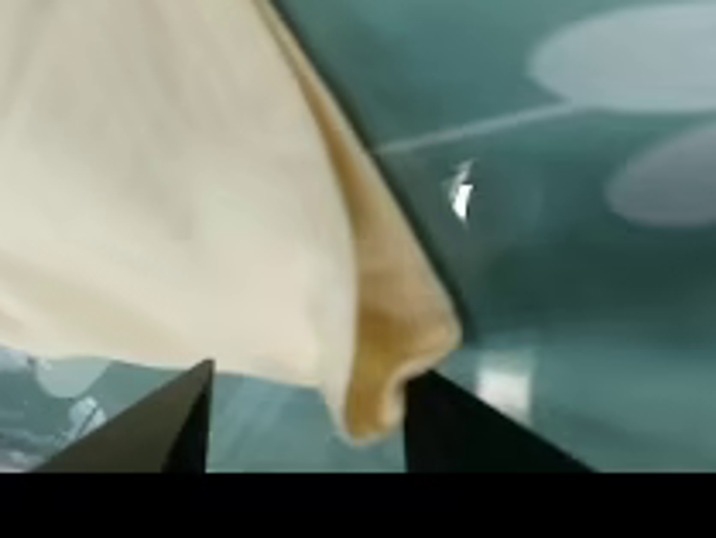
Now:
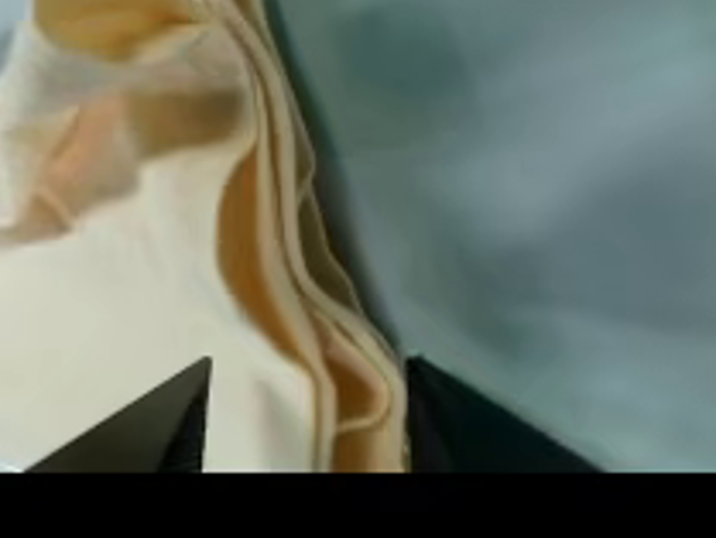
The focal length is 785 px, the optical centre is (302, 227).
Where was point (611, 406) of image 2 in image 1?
out of view
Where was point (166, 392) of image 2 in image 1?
on the gripper
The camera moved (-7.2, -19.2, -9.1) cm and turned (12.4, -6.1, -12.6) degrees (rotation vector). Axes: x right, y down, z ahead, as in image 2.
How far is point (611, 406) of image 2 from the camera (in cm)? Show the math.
In image 1: out of view, so can't triangulate
Depth ≈ 16.3 cm
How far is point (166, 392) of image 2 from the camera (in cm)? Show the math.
In image 1: it moves with the camera, so can't triangulate
Depth ≈ 16.7 cm
